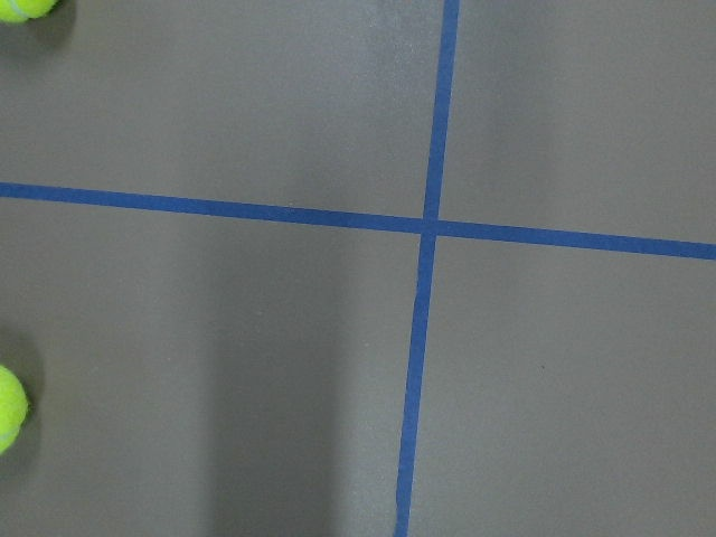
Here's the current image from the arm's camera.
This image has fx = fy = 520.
the point at (591, 20) z-depth (mm): 338
the point at (453, 311) observed depth (mm): 344
est. distance the point at (374, 39) to the point at (3, 312) (mm): 317
the point at (234, 179) z-depth (mm): 350
estimated depth of the point at (3, 312) (mm): 359
the point at (374, 39) z-depth (mm): 346
the point at (147, 510) depth estimate (mm): 354
